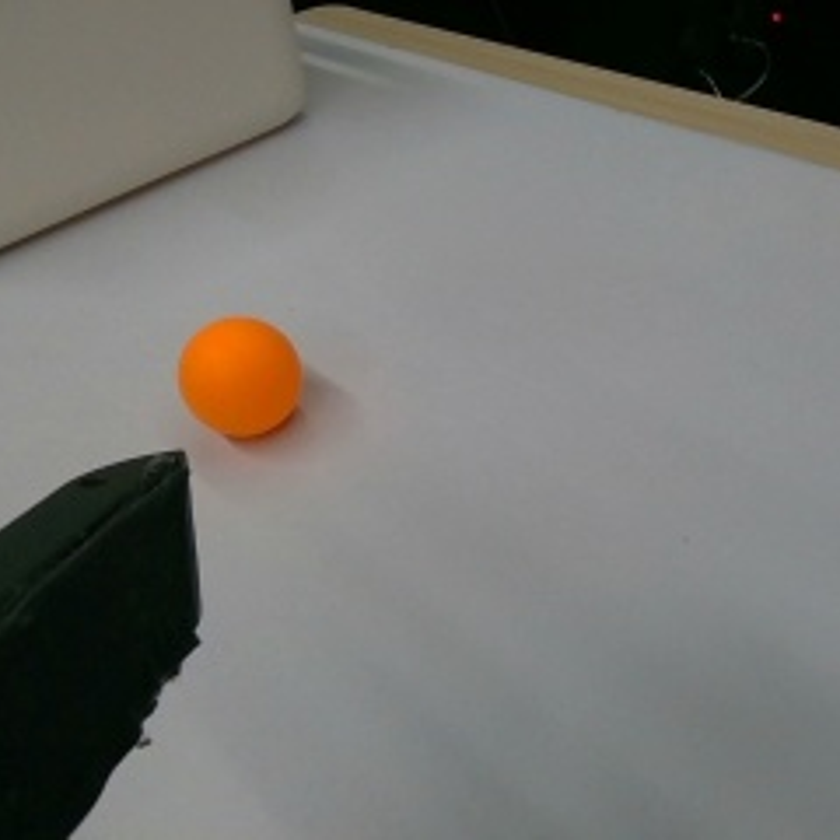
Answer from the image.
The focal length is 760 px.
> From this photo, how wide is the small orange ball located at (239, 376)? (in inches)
1.5
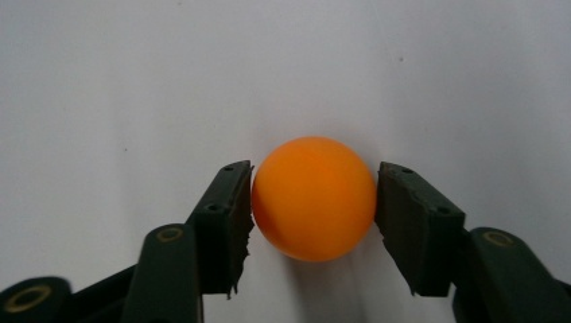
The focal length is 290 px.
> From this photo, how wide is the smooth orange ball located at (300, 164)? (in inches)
1.4
